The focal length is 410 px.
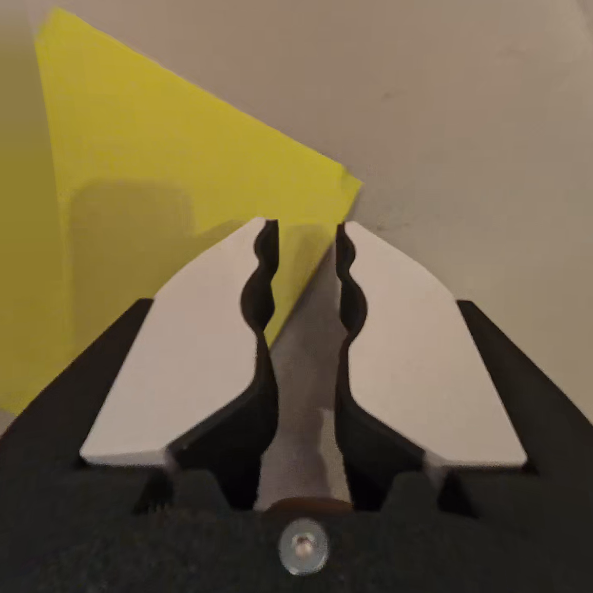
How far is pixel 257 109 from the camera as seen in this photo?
170 millimetres

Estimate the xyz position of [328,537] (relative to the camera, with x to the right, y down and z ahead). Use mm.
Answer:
(4, 29, 53)

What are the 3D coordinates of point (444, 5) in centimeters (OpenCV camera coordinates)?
(6.5, -12.8, 16.6)

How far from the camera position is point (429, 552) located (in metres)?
0.051

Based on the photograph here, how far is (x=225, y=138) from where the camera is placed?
17.1 centimetres

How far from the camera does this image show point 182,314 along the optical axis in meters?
0.090

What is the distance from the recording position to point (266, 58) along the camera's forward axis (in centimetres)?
16.9

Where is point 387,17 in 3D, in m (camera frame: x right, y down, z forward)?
(0.040, -0.122, 0.167)

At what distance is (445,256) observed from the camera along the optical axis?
0.557ft

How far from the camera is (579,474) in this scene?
0.205ft

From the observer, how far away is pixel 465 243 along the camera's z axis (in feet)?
0.556

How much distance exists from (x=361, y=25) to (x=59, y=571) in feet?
0.647

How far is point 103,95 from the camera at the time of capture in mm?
171
